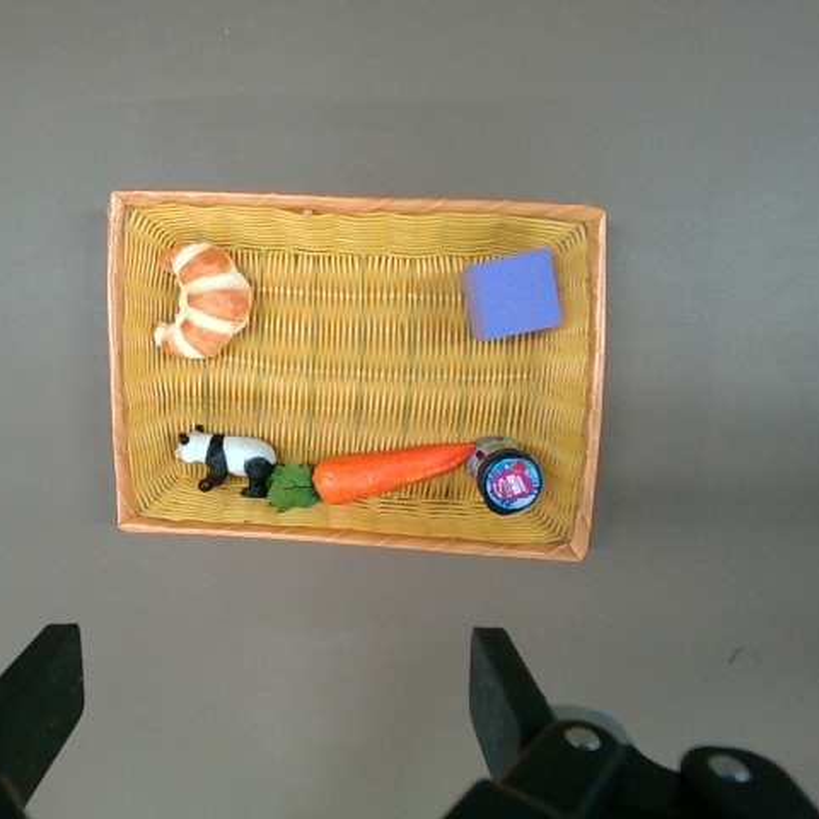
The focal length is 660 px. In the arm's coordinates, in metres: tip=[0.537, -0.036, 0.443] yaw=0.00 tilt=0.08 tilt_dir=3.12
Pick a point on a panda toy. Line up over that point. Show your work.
Panda toy: pixel (241, 456)
Spot straight below the gripper: (345, 442)
Error right in the picture ≈ -0.090 m
Error up in the picture ≈ -0.007 m
Picture right, in the arm's axes = (cos(yaw), sin(yaw)) = (cos(0.00), sin(0.00)) = (1.000, 0.000)
Picture up, in the arm's axes = (-sin(yaw), cos(yaw)) = (0.000, 1.000)
Move = error right × picture right + error up × picture up = -0.090 × (1.000, 0.000) + (-0.007) × (0.000, 1.000) = (-0.090, -0.007) m
Goal = tip + move = (0.537, -0.036) + (-0.090, -0.007) = (0.447, -0.043) m
Distance to move = √((-0.090)² + (-0.007)²) = 0.090 m
Lined up already (within 0.02 m)? 0.090 ≥ 0.02, so no
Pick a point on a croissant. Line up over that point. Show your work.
Croissant: pixel (215, 290)
Spot straight below the gripper: (345, 442)
Error right in the picture ≈ -0.103 m
Error up in the picture ≈ 0.135 m
Picture right, in the arm's axes = (cos(yaw), sin(yaw)) = (cos(0.00), sin(0.00)) = (1.000, 0.000)
Picture up, in the arm's axes = (-sin(yaw), cos(yaw)) = (0.000, 1.000)
Move = error right × picture right + error up × picture up = -0.103 × (1.000, 0.000) + 0.135 × (0.000, 1.000) = (-0.103, 0.135) m
Goal = tip + move = (0.537, -0.036) + (-0.103, 0.135) = (0.434, 0.099) m
Distance to move = √((-0.103)² + 0.135²) = 0.170 m
Lined up already (within 0.02 m)? 0.170 ≥ 0.02, so no
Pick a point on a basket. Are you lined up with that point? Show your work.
Basket: pixel (355, 357)
Spot straight below the gripper: (345, 442)
Error right in the picture ≈ 0.011 m
Error up in the picture ≈ 0.077 m
Picture right, in the arm's axes = (cos(yaw), sin(yaw)) = (cos(0.00), sin(0.00)) = (1.000, 0.000)
Picture up, in the arm's axes = (-sin(yaw), cos(yaw)) = (0.000, 1.000)
Move = error right × picture right + error up × picture up = 0.011 × (1.000, 0.000) + 0.077 × (0.000, 1.000) = (0.011, 0.077) m
Goal = tip + move = (0.537, -0.036) + (0.011, 0.077) = (0.548, 0.041) m
Distance to move = √(0.011² + 0.077²) = 0.078 m
Lined up (within 0.02 m)? 0.078 ≥ 0.02, so no
